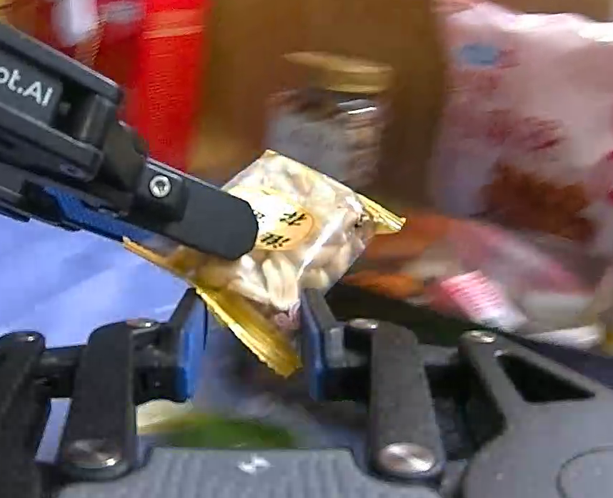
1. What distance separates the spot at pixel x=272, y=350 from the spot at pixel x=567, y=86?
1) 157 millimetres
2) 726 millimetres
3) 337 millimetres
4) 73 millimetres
3
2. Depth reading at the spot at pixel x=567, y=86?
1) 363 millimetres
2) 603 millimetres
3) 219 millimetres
1
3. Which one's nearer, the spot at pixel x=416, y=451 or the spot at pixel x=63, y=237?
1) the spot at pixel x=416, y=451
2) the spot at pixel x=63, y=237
1
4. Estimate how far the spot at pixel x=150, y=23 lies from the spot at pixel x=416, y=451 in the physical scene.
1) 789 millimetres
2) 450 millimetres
2
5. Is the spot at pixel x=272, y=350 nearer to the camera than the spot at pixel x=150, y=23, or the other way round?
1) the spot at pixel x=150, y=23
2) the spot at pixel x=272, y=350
2
